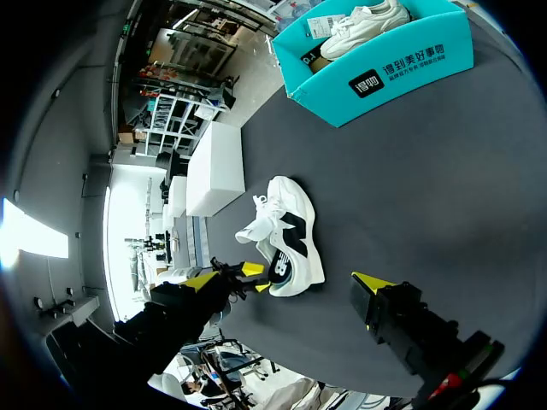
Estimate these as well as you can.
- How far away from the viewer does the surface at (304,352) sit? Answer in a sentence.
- The distance from the camera to the surface at (304,352) comes out to 404 mm.
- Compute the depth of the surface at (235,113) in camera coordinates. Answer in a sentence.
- From where the picture was taken, the surface at (235,113) is about 2649 mm away.
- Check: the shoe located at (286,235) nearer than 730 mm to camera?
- Yes
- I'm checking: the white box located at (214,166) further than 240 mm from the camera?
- Yes
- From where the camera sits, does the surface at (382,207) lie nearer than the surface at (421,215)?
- No
